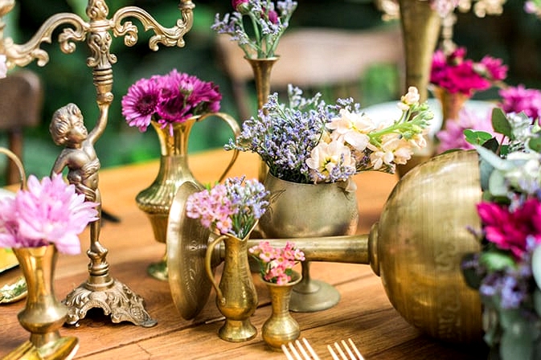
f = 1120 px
width of the cherub figurine at x=79, y=160: 4 cm.
longest side of the cherub figurine at x=79, y=160: 15 cm.
the tall brass vase at x=172, y=178 size along longest axis: 18 cm.
greater camera distance (the tall brass vase at x=172, y=178, the brass footed vase at x=387, y=247): The tall brass vase.
the cherub figurine at x=79, y=160 depth from viewpoint: 110 cm.
